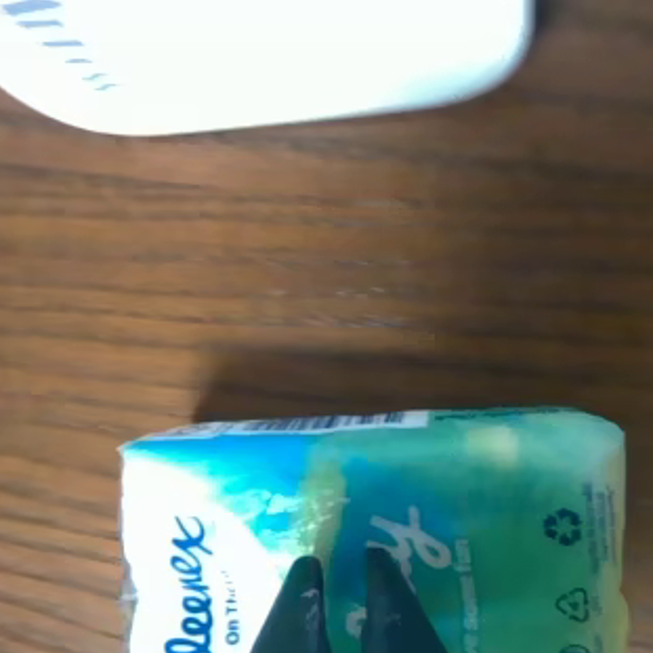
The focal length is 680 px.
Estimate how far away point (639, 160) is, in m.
0.110
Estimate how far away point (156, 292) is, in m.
0.134
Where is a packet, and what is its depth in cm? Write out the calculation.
Location: (481, 492)
Endpoints: (131, 577), (620, 577)
Size in pixels = 620 - 131 = 489 px
Actual size ≈ 7.1 cm
Distance from the camera = focal length * actual size / size in pixels = 680 * 7.1 / 489 = 9.9 cm
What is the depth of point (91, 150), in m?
0.139
